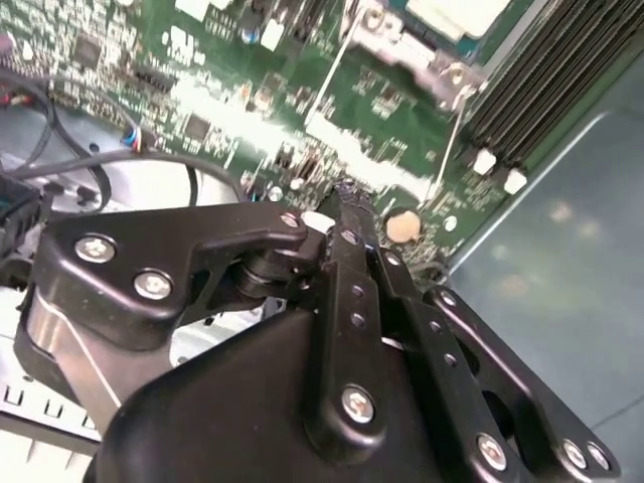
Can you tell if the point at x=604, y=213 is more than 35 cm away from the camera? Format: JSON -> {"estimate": false}
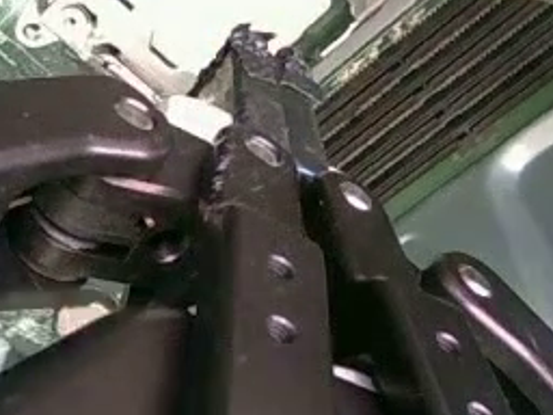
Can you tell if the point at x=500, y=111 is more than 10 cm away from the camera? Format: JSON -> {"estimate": true}
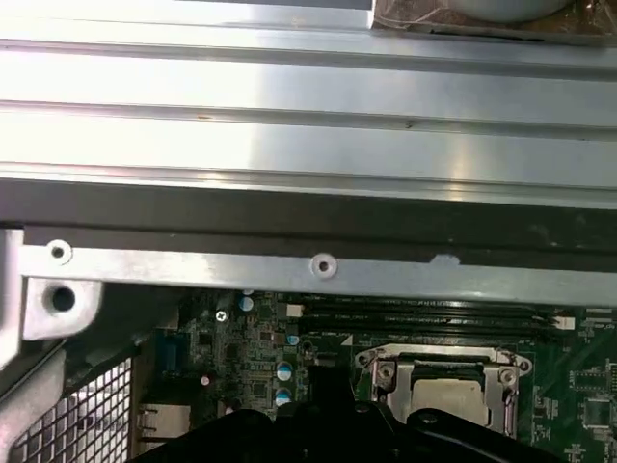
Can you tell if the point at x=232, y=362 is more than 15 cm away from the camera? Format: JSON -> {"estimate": true}
